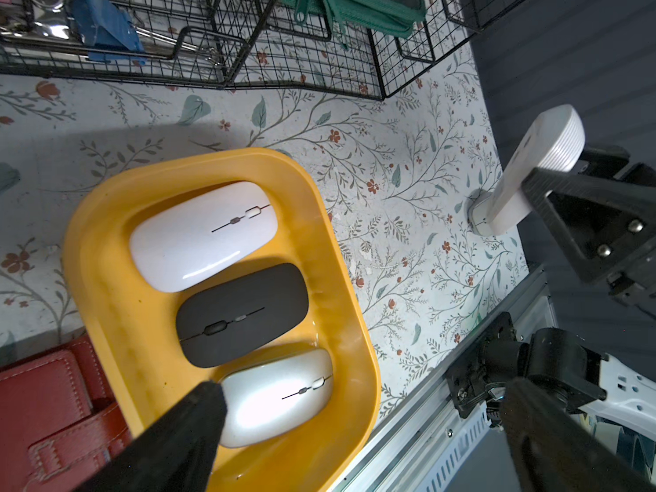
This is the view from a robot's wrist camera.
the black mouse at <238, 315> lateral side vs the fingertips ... left
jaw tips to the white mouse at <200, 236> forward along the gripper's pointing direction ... 0.13 meters
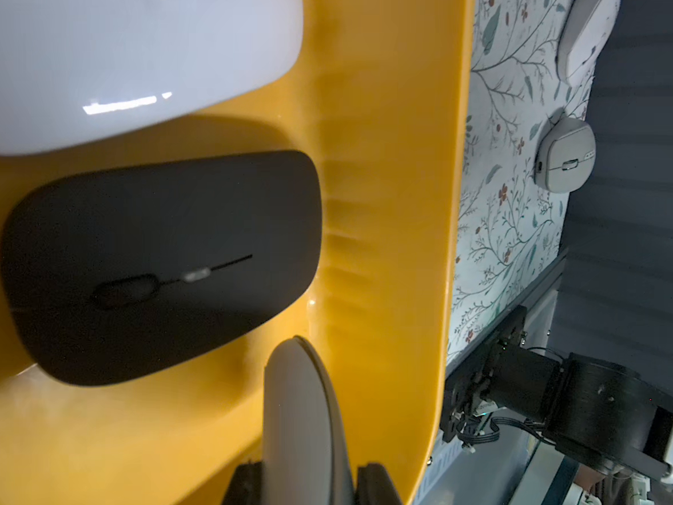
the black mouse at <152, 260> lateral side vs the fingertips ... left
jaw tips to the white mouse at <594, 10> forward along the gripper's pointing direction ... 0.34 meters
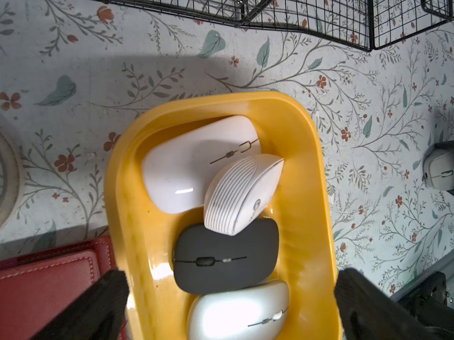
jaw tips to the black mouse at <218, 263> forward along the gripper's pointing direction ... 0.07 meters
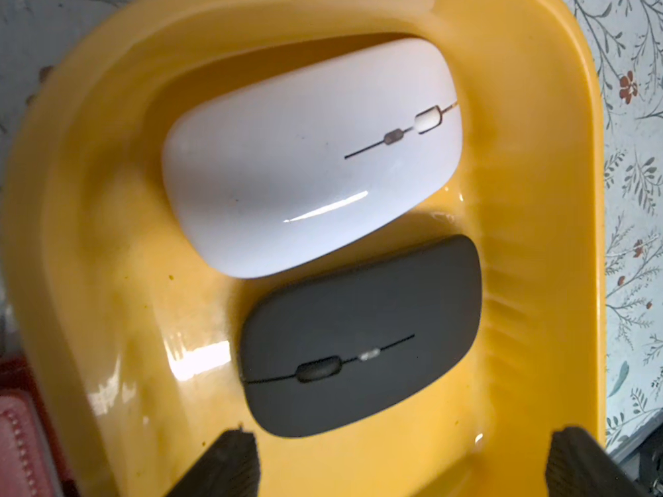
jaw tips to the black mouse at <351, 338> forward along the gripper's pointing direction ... 0.06 meters
